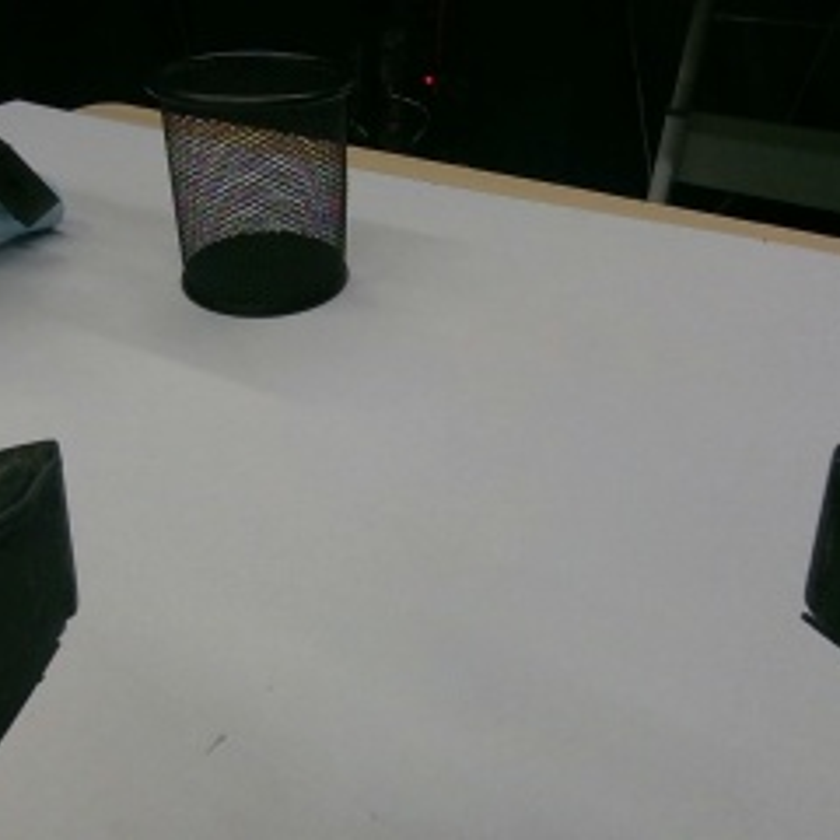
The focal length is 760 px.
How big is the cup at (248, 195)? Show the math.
Actual size ≈ 12.4 cm
Edge pixels: (248, 54), (248, 316)
Size in the image = 316 − 54 = 262 px
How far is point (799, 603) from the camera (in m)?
0.22
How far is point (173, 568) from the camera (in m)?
0.23
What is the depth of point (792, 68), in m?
1.53
